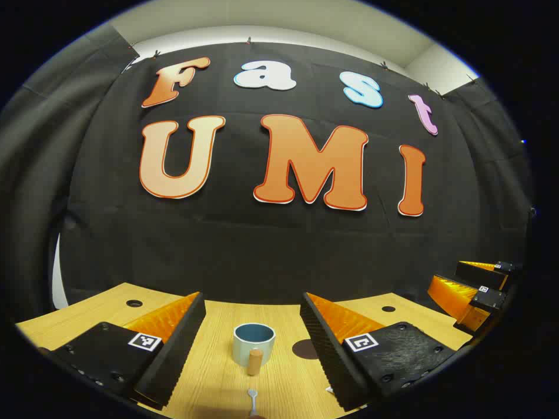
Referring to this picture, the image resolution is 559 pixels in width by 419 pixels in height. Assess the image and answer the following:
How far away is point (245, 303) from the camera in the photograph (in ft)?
1.817

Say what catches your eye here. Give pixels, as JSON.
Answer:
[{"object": "blue-lined cup", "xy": [254, 342]}, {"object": "toothbrush", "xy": [253, 395]}, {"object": "wooden worktop", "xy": [214, 374]}]

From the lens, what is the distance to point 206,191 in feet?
1.729

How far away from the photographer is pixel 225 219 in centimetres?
53.3

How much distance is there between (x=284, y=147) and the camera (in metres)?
0.558

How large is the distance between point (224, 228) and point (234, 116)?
41.8 cm

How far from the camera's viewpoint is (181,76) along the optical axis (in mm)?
508

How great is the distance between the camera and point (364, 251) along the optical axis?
59.7 cm

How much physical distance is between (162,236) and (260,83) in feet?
2.325

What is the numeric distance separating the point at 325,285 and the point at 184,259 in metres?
0.477

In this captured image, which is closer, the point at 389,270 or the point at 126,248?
the point at 126,248

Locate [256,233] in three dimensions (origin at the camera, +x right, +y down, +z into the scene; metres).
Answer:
(-0.067, 0.080, 0.553)

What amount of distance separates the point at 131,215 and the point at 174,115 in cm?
42.2

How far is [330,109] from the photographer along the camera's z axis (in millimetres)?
610

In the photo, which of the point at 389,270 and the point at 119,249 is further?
the point at 389,270

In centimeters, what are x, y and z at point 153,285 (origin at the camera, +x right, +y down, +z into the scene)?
(-42.1, 30.4, 49.0)

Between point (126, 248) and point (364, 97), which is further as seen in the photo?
point (364, 97)

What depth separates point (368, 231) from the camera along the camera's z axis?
0.596 m
